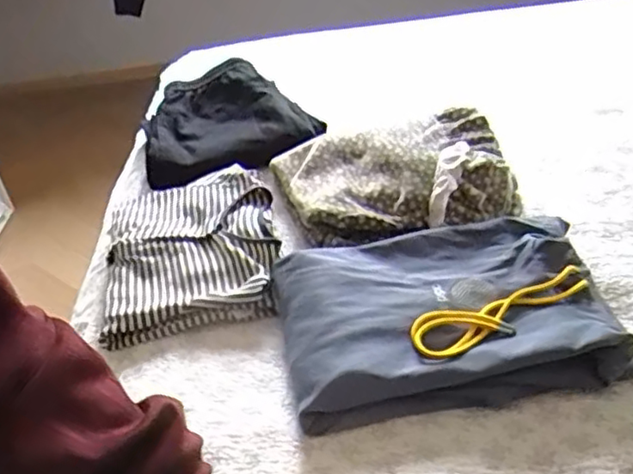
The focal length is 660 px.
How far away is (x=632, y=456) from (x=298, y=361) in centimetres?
30.5

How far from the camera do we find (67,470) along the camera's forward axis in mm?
282

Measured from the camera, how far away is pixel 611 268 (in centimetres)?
74.7

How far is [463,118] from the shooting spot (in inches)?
36.83

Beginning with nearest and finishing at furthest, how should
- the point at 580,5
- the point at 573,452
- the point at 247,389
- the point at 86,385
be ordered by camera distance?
1. the point at 86,385
2. the point at 573,452
3. the point at 247,389
4. the point at 580,5

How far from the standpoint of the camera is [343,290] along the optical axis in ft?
2.232

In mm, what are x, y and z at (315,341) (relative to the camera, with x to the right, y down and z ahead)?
(-1, 103, 636)

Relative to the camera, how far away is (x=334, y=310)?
25.89 inches

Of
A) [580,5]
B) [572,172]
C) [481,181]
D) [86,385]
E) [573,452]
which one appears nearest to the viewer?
[86,385]

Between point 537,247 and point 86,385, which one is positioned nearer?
point 86,385

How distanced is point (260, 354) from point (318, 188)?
10.04 inches

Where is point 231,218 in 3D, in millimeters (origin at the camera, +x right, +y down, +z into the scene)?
(-109, -23, 848)

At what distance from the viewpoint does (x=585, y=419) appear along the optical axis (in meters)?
0.578

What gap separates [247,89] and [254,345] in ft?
1.837

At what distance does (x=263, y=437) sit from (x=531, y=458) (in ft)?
0.780

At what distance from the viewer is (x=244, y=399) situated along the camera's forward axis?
25.00 inches

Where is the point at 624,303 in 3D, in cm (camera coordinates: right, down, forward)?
(33.1, 7.2, 70.0)

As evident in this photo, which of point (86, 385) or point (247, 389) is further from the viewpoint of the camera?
point (247, 389)

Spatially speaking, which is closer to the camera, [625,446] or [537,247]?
[625,446]

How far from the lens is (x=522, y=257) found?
2.313ft

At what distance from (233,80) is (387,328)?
26.03 inches

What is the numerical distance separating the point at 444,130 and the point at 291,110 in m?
0.260

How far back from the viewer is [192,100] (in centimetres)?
116.1
